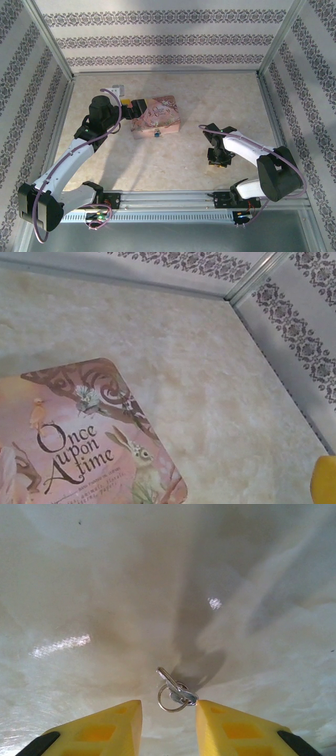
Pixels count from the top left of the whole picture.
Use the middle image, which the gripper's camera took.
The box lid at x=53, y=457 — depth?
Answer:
281 millimeters
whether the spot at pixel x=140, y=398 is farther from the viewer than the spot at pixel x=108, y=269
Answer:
Nope
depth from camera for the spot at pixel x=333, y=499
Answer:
90 millimeters
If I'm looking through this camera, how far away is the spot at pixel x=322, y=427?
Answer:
791 millimeters
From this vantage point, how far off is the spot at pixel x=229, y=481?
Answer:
508 millimeters
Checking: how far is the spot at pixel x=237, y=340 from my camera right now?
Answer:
779 millimeters
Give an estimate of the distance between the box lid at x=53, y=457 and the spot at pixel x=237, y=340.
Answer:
585 millimeters
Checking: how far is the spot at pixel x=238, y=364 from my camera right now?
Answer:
722 millimeters
